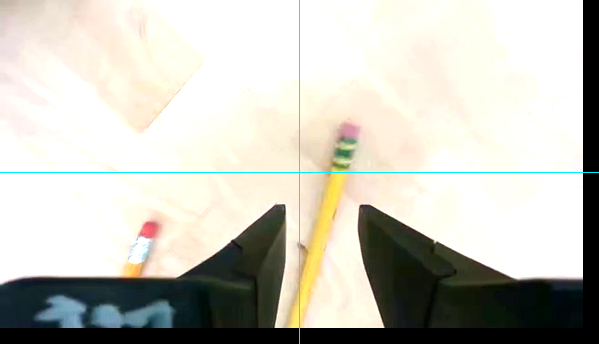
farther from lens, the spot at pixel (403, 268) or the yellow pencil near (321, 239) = yellow pencil near (321, 239)
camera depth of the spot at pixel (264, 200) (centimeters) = 14.2
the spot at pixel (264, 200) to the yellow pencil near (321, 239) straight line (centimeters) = 3.3
